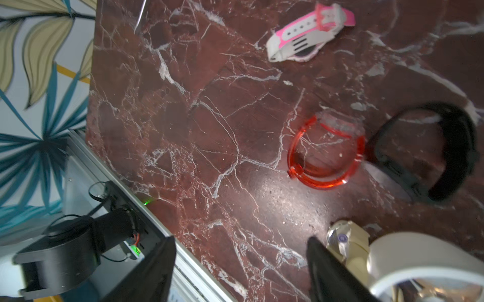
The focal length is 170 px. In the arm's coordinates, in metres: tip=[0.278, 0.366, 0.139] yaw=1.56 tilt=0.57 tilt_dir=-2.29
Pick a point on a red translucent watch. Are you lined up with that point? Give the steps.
Red translucent watch: pixel (327, 154)
Where the gripper would land: (284, 182)
Gap right in the image ≈ 0.046 m
Gap up in the image ≈ 0.036 m
Image right, in the arm's axes = (cos(yaw), sin(yaw)) = (cos(1.56), sin(1.56)) = (0.011, 1.000)
Image up, in the arm's axes = (-sin(yaw), cos(yaw)) = (-1.000, 0.011)
Move = gap right × image right + gap up × image up = 0.046 × (0.011, 1.000) + 0.036 × (-1.000, 0.011) = (-0.035, 0.046) m
New position = tip + move = (0.278, 0.366) + (-0.035, 0.046) = (0.243, 0.412) m
Length of the move = √((-0.035)² + 0.046²) = 0.058 m
Lined up (within 0.02 m)? 0.058 ≥ 0.02, so no
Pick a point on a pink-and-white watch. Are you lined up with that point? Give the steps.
Pink-and-white watch: pixel (309, 34)
Where the gripper would land: (284, 182)
Gap right in the image ≈ 0.023 m
Gap up in the image ≈ 0.142 m
Image right, in the arm's axes = (cos(yaw), sin(yaw)) = (cos(1.56), sin(1.56)) = (0.011, 1.000)
Image up, in the arm's axes = (-sin(yaw), cos(yaw)) = (-1.000, 0.011)
Move = gap right × image right + gap up × image up = 0.023 × (0.011, 1.000) + 0.142 × (-1.000, 0.011) = (-0.142, 0.025) m
New position = tip + move = (0.278, 0.366) + (-0.142, 0.025) = (0.136, 0.391) m
Length of the move = √((-0.142)² + 0.025²) = 0.144 m
Lined up (within 0.02 m)? 0.144 ≥ 0.02, so no
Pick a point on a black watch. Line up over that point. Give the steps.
Black watch: pixel (425, 152)
Where the gripper would land: (284, 182)
Gap right in the image ≈ 0.121 m
Gap up in the image ≈ 0.043 m
Image right, in the arm's axes = (cos(yaw), sin(yaw)) = (cos(1.56), sin(1.56)) = (0.011, 1.000)
Image up, in the arm's axes = (-sin(yaw), cos(yaw)) = (-1.000, 0.011)
Move = gap right × image right + gap up × image up = 0.121 × (0.011, 1.000) + 0.043 × (-1.000, 0.011) = (-0.042, 0.121) m
New position = tip + move = (0.278, 0.366) + (-0.042, 0.121) = (0.236, 0.487) m
Length of the move = √((-0.042)² + 0.121²) = 0.128 m
Lined up to begin with (within 0.02 m)? 0.128 ≥ 0.02, so no
